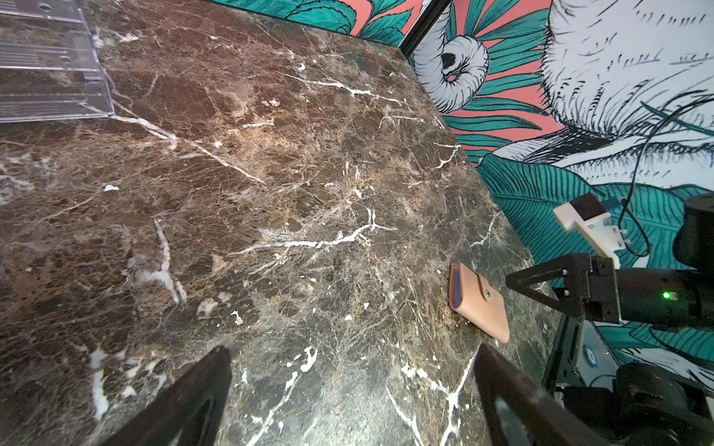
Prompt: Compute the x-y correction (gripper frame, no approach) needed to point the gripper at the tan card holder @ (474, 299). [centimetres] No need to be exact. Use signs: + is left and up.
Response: (-19, -18)

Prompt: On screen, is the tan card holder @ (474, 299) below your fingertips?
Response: no

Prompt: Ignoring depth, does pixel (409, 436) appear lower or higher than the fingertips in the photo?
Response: lower

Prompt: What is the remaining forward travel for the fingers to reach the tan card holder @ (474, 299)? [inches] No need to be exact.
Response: 8

